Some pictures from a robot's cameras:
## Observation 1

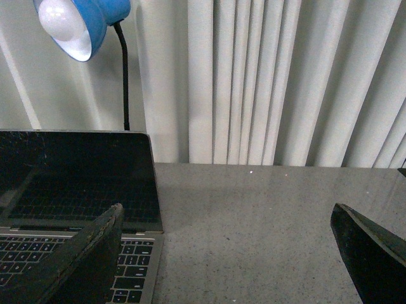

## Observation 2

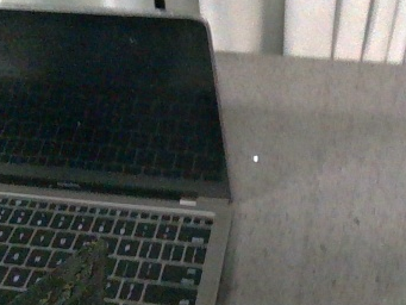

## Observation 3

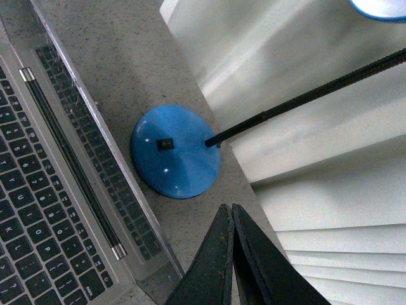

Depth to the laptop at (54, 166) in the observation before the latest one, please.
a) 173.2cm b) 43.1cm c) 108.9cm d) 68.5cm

b) 43.1cm

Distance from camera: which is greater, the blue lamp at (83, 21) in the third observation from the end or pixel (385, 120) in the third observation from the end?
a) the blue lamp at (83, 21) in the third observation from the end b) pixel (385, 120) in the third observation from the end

b) pixel (385, 120) in the third observation from the end

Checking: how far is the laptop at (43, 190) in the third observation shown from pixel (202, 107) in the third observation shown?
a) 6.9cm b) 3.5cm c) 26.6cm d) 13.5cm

c) 26.6cm

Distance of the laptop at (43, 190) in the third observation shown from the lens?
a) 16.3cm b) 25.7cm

b) 25.7cm

